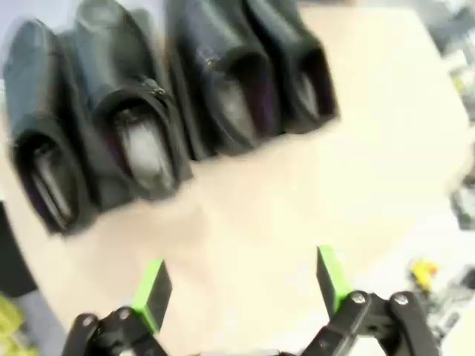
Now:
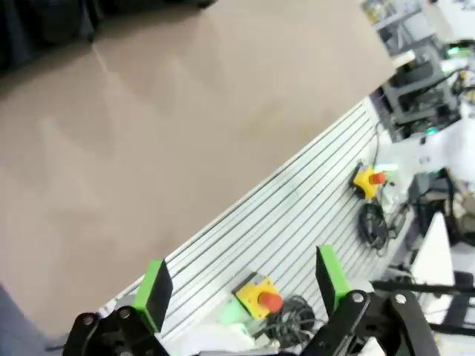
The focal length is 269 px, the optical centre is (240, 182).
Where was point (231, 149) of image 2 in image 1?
[312, 276]
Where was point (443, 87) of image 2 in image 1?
out of view
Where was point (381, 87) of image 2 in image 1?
hidden
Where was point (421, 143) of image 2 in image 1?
out of view
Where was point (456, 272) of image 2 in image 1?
out of view
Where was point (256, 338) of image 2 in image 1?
out of view
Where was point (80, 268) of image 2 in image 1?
out of view
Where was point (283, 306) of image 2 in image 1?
out of view
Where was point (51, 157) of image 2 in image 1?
hidden
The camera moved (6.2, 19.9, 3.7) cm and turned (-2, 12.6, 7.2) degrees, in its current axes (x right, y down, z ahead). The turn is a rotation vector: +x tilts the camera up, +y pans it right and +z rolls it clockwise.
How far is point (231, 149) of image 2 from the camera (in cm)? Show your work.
Same point in image 1: (312, 276)
Lens distortion: too large to triangulate
Depth ≈ 44.6 cm
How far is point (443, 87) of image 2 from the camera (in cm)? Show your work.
Same point in image 1: out of view, so can't triangulate
Depth ≈ 200.2 cm
